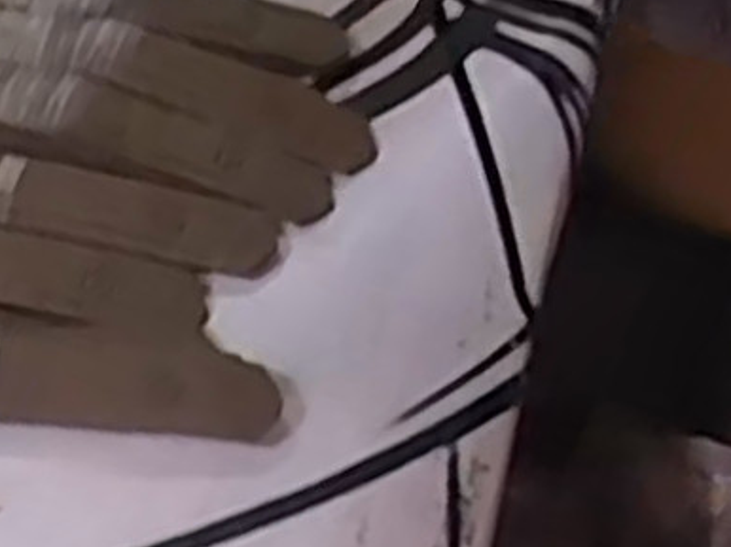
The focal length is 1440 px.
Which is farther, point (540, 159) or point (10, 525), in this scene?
point (540, 159)

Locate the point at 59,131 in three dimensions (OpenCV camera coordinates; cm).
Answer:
(-11.6, -5.4, 54.2)

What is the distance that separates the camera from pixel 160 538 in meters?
0.478

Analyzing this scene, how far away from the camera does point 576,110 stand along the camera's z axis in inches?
23.29

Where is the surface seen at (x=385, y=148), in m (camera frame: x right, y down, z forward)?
(0.008, -0.049, 0.571)

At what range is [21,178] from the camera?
0.534m

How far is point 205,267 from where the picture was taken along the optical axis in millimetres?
529

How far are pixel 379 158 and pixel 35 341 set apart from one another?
0.155 m

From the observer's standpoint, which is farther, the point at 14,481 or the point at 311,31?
the point at 311,31

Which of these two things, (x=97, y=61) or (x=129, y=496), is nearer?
(x=129, y=496)

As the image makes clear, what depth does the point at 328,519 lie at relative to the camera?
48.6 cm

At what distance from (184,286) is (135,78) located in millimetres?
88

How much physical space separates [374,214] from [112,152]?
0.336ft

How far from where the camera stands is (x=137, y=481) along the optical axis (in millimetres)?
488

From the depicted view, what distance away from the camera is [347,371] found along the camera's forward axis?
520 mm

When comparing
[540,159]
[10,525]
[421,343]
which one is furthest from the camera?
[540,159]

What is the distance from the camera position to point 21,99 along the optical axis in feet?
1.793

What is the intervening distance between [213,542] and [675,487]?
0.776ft

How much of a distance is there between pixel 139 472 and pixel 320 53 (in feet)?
0.647

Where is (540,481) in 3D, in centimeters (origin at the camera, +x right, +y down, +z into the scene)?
(8.3, 9.9, 68.8)

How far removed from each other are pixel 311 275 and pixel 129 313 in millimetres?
71

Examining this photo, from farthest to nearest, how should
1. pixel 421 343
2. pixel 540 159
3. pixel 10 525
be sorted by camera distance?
pixel 540 159, pixel 421 343, pixel 10 525

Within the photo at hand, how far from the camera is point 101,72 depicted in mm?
552
